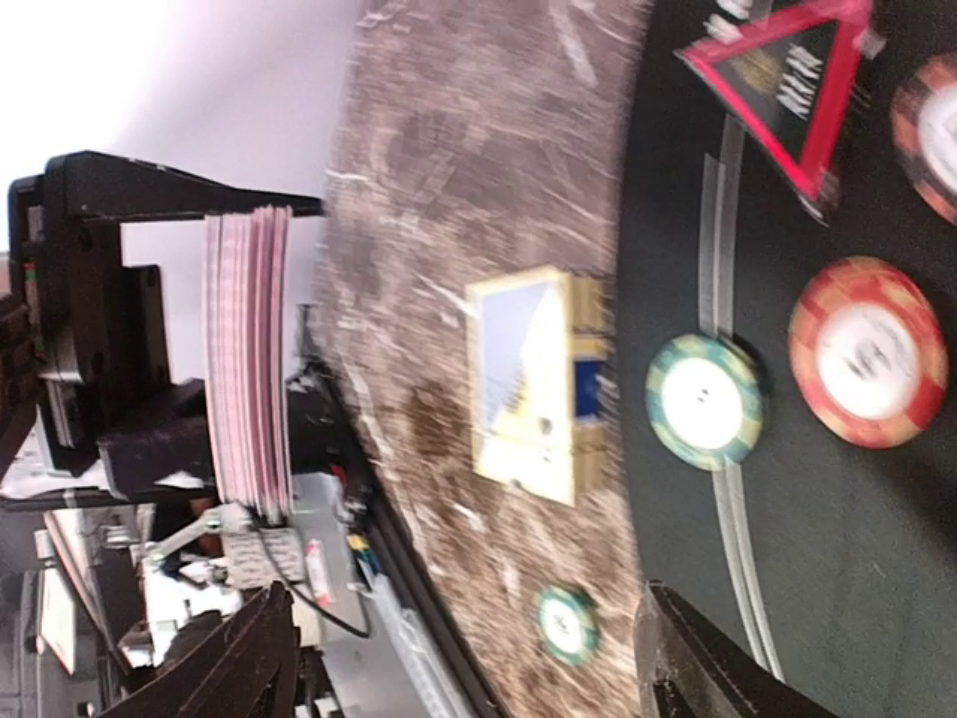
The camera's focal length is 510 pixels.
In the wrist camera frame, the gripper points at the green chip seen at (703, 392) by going up.
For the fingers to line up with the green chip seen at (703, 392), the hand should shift 2.9 inches right.
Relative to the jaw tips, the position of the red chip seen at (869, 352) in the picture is higher.
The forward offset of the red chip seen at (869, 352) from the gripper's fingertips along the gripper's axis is 1.1 inches.
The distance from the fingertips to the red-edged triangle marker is 6.2 inches.
